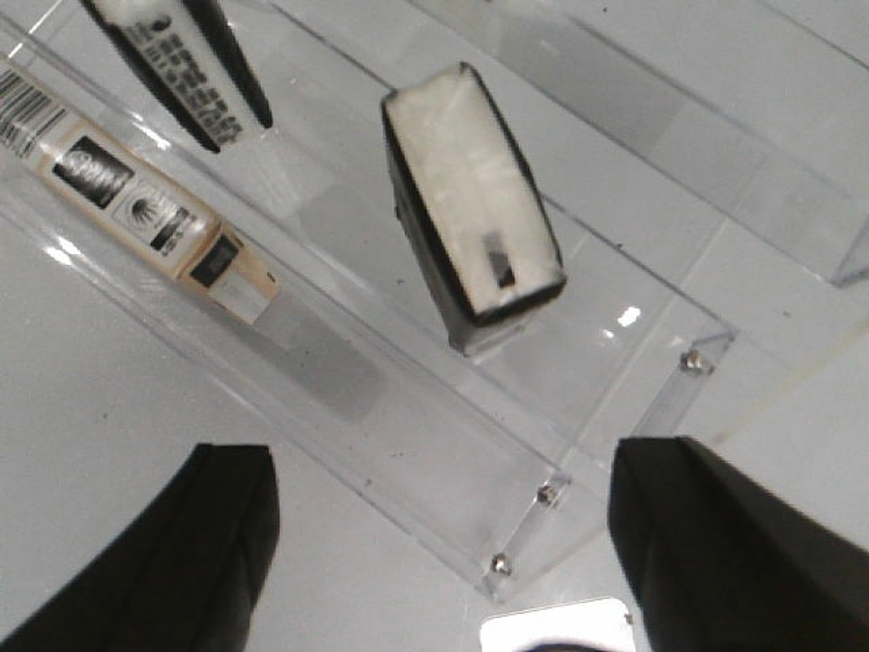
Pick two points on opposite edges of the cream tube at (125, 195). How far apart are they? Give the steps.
Real size ≈ 2.4 cm
Edges: (102, 227), (148, 165)
Apparent size = √((148 − 102)² + (227 − 165)²) = 77 px
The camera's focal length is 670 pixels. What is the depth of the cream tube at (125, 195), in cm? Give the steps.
Distance = focal length × real size ÷ apparent size = 670 × 2.4 ÷ 77 = 20.9 cm
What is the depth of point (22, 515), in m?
0.27
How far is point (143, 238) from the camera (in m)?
0.20
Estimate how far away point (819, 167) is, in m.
0.31
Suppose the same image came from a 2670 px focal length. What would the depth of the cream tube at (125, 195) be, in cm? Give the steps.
Distance = focal length × real size ÷ apparent size = 2670 × 2.4 ÷ 77 = 83.2 cm
